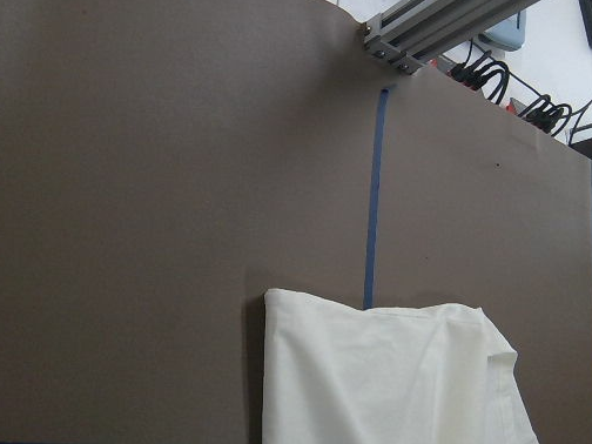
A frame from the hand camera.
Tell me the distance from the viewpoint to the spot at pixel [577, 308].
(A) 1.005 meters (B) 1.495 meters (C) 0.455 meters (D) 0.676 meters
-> (D) 0.676 meters
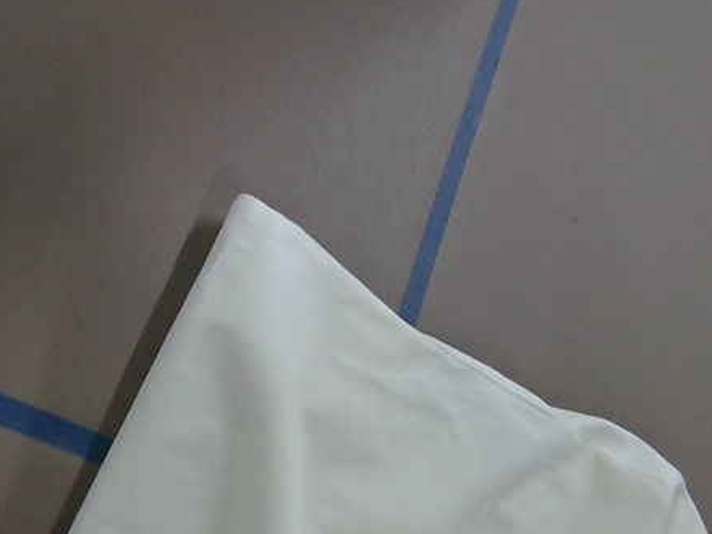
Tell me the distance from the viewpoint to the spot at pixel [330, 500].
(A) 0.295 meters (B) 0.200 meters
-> (A) 0.295 meters
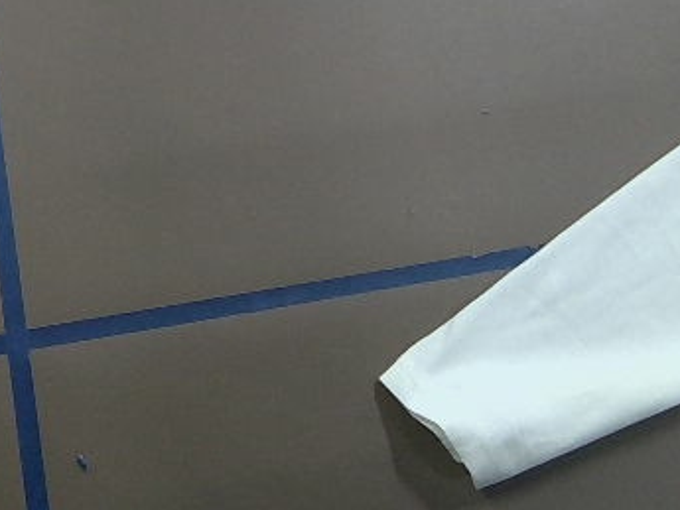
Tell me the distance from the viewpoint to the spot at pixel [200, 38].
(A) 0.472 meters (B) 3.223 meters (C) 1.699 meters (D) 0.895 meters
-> (A) 0.472 meters
